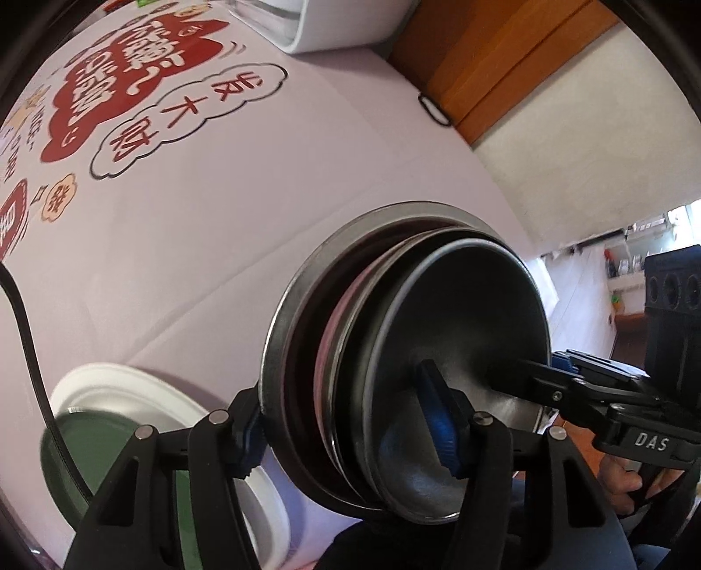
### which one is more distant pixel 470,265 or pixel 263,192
Pixel 263,192

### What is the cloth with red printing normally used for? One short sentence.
It is used to cover and protect a table.

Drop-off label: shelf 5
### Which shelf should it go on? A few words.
Shelf 5

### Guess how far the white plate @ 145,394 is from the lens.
13.1 cm

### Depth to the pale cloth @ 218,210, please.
17.6 cm

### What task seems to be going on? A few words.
Stacking or unstacking bowls

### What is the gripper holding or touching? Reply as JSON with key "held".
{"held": "metal bowl"}

